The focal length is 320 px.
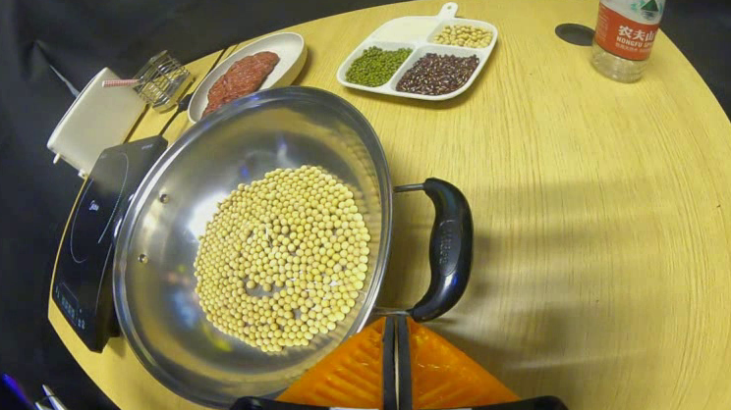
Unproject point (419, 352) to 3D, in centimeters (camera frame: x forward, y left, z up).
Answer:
(10.9, -1.9, -6.6)

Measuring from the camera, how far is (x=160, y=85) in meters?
0.475

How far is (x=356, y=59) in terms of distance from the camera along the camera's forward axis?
335 millimetres

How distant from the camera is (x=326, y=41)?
1.358 ft

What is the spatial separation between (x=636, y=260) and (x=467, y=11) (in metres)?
0.401

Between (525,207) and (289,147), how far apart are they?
201 mm

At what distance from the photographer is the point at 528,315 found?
0.543 feet

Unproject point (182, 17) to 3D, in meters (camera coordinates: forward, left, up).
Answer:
(0.486, 0.423, 0.457)

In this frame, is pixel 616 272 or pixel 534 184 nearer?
pixel 616 272

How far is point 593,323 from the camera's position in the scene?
144 millimetres

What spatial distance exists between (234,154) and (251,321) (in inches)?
6.85

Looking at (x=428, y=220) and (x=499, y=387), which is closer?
(x=499, y=387)

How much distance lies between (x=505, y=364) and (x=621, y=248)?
116mm

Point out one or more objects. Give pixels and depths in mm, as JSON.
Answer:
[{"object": "table", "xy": [612, 223], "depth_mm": 167}]

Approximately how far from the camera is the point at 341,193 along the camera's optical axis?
0.241 meters

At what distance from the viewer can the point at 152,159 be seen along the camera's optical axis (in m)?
0.344

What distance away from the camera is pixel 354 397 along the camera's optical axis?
0.265 feet
